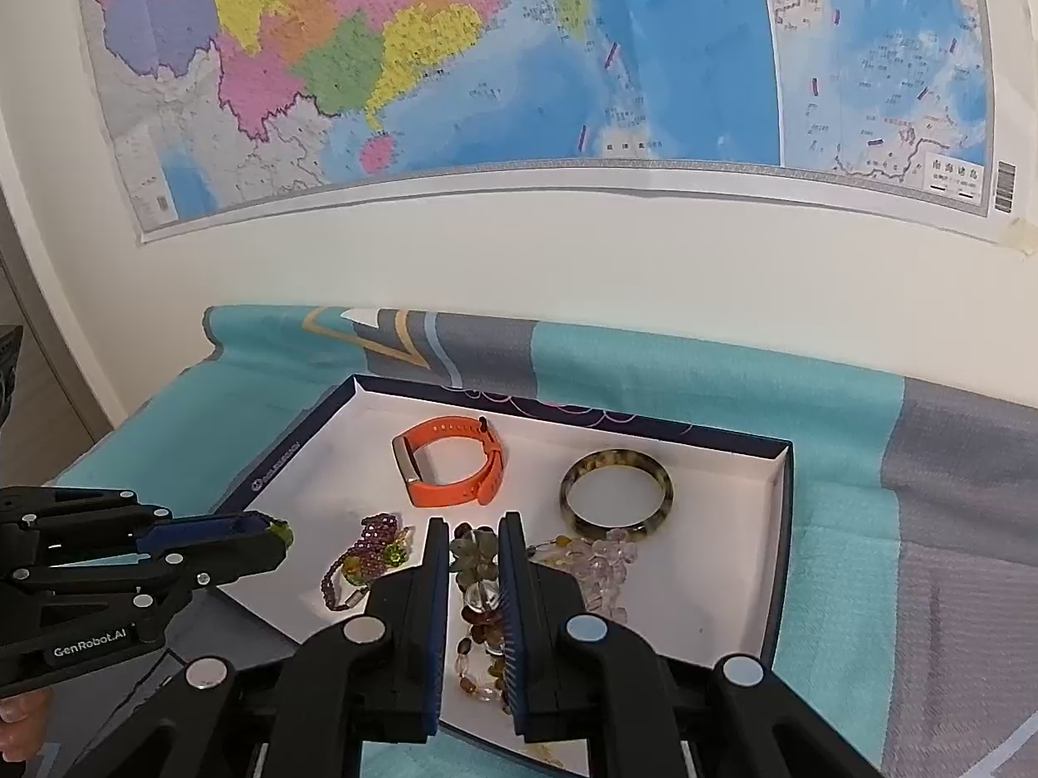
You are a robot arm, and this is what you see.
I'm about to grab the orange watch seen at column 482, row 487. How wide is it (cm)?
approx. 5.9 centimeters
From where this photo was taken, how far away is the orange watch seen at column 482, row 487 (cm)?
approx. 27.5 centimeters
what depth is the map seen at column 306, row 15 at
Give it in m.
approx. 0.287 meters
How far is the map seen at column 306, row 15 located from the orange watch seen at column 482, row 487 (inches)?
approx. 14.4 inches
